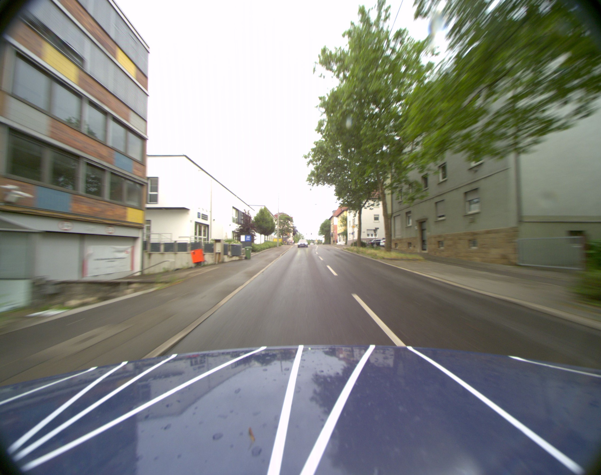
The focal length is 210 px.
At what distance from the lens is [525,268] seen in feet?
37.0

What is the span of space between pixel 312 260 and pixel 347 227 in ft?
143

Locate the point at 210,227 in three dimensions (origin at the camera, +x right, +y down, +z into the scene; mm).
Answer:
(-11425, -1518, 26478)

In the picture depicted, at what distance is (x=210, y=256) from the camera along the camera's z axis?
15449mm

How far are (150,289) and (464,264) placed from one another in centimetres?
1679

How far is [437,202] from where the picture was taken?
18.0 m

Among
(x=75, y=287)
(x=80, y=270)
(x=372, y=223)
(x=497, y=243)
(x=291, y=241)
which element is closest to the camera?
(x=75, y=287)

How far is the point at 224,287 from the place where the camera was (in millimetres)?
7192

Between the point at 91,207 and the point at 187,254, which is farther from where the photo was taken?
the point at 187,254

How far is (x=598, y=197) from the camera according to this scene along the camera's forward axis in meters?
11.6

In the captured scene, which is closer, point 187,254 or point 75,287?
point 75,287

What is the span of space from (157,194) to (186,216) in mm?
3305

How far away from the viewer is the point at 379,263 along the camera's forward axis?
12639 millimetres

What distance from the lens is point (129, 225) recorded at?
46.2 ft

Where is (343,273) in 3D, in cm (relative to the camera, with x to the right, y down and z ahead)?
(193, 156, 979)

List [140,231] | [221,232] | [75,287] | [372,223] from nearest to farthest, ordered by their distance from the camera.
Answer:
1. [75,287]
2. [140,231]
3. [221,232]
4. [372,223]

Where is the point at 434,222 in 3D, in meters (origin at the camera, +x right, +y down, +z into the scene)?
(11.65, -1.54, 18.49)

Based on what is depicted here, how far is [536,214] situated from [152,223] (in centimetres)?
2999

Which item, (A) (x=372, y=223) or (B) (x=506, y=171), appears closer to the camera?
(B) (x=506, y=171)

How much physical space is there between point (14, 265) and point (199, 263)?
306 inches

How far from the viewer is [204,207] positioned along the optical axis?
24984 millimetres

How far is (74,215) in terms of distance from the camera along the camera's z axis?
420 inches

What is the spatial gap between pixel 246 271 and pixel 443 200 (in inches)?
654
